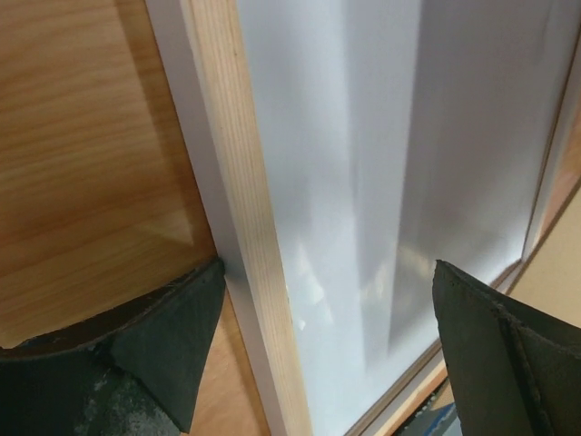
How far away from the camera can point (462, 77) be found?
0.705 ft

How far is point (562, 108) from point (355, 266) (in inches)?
11.18

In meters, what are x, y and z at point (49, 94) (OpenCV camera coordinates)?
(-0.059, -0.031, 0.103)

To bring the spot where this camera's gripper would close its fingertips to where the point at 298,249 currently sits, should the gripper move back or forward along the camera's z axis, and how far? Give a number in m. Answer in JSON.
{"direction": "forward", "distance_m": 0.028}

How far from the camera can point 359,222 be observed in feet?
0.66

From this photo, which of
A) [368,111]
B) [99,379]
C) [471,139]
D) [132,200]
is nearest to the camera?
[99,379]

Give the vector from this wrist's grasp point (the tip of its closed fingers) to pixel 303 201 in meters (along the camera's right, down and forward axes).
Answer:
(-0.008, -0.026, 0.019)

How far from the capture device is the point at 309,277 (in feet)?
0.62

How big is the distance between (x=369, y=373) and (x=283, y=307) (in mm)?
142

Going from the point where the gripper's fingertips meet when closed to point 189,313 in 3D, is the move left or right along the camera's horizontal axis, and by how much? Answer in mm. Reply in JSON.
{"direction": "left", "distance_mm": 42}

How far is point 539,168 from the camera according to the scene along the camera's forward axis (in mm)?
359

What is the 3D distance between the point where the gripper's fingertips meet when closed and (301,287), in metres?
0.04

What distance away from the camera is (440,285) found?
0.437ft

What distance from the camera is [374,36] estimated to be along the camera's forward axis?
15.9cm

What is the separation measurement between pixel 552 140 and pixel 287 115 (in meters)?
0.33

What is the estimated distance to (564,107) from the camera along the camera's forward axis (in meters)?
0.34

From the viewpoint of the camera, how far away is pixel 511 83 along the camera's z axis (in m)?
0.26

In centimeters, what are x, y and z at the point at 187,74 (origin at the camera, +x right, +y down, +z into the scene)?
(-2.8, -4.0, 11.2)

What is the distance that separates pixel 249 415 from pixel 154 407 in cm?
12.6

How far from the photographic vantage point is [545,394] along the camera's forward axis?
0.07 m

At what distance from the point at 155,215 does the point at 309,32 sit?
0.08m

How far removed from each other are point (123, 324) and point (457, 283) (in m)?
0.09

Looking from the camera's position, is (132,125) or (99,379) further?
(132,125)

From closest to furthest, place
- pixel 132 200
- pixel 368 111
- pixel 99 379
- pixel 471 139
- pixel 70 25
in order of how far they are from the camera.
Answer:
pixel 99 379, pixel 70 25, pixel 132 200, pixel 368 111, pixel 471 139

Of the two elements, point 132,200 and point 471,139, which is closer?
point 132,200

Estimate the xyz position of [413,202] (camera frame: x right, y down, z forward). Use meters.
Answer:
(0.074, -0.010, 0.230)

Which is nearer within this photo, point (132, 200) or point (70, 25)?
point (70, 25)
